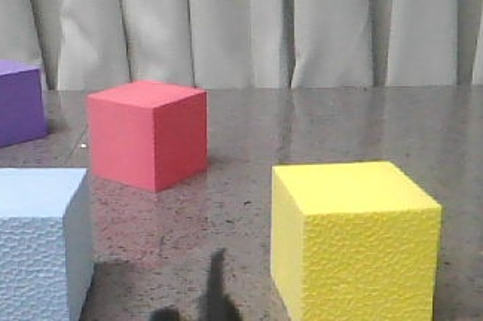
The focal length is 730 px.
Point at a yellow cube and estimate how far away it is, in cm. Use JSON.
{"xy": [354, 234], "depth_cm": 30.7}
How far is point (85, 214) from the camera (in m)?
0.36
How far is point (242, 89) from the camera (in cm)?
78.0
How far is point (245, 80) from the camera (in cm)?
78.8
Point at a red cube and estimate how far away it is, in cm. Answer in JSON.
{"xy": [146, 125], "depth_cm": 48.1}
